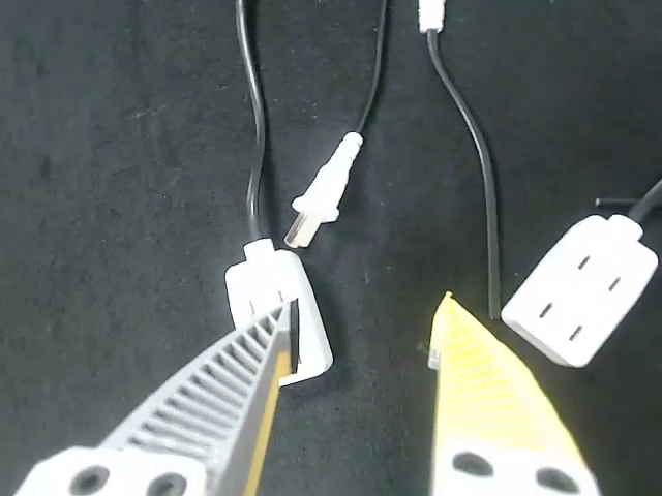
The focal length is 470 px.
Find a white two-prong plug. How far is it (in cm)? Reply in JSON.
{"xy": [316, 206], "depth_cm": 18.2}
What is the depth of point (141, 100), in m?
0.22
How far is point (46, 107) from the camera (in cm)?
22.8
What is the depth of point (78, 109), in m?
0.23
